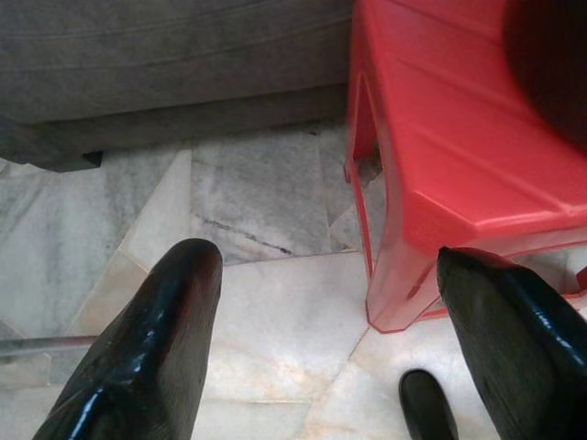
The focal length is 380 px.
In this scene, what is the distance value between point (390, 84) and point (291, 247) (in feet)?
1.59

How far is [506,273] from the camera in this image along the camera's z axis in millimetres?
74

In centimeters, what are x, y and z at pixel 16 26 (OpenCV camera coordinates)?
(-34.5, -24.0, 45.6)

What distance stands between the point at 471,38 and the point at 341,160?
0.50 m

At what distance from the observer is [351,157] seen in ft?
1.93

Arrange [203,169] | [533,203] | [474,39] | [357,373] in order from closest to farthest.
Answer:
[533,203]
[474,39]
[357,373]
[203,169]

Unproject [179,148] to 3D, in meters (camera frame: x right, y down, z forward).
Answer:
(-0.269, -0.164, 0.856)

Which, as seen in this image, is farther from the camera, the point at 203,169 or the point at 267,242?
the point at 203,169

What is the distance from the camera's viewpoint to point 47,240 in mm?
863

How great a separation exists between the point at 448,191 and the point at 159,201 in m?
0.71

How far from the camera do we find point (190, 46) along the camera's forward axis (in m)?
0.46

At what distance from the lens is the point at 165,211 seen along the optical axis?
2.663 feet

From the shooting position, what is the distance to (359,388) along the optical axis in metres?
0.62

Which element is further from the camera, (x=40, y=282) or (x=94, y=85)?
(x=40, y=282)

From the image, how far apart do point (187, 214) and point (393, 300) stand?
51.2 cm

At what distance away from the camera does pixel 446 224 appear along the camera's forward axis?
23.4cm

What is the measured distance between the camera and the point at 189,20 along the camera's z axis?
0.43 m

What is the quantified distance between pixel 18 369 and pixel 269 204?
64.1cm

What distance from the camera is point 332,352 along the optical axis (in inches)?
25.31

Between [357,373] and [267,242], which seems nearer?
[357,373]

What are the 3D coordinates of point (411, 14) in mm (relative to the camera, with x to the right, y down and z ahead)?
(90, -160, 286)

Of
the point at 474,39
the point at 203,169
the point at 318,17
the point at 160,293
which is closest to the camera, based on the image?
the point at 160,293

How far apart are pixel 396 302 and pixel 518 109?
0.26 metres
